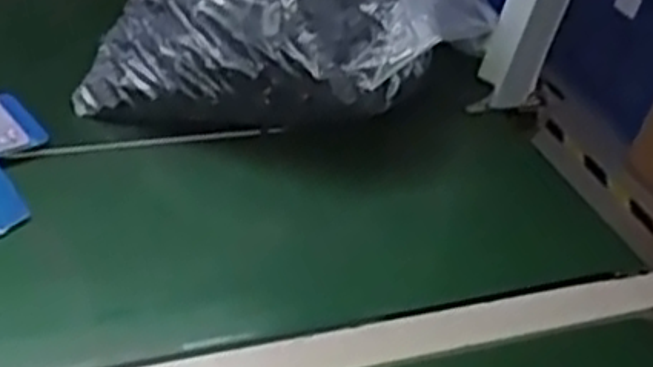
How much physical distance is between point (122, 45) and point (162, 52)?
0.046 m

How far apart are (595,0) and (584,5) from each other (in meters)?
0.029

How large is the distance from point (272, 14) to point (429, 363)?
1.073 feet

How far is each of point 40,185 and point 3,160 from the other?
0.122 ft

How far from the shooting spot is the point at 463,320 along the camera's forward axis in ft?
2.650

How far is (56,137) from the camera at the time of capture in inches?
35.49

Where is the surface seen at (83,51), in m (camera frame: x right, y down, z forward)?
(-0.239, -0.130, 1.006)

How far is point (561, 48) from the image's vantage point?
7.249 feet

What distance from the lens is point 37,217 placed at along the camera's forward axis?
32.15 inches

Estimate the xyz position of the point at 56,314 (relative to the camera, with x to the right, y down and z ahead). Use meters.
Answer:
(-0.194, 0.094, 0.736)

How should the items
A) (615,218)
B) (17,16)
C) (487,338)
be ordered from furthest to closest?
(615,218), (17,16), (487,338)

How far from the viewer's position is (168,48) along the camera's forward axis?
902 millimetres

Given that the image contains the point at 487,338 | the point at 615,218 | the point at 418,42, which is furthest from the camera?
the point at 615,218

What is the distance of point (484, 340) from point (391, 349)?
0.276ft

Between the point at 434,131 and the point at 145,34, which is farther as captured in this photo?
the point at 434,131

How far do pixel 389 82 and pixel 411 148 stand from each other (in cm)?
13.2

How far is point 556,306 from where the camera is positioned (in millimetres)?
851

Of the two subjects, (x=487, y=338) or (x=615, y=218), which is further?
(x=615, y=218)

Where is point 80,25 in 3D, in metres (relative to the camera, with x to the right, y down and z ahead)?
(-0.245, -0.158, 1.016)

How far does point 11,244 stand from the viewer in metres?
0.777

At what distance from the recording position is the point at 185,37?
901 mm

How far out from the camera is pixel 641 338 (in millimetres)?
903
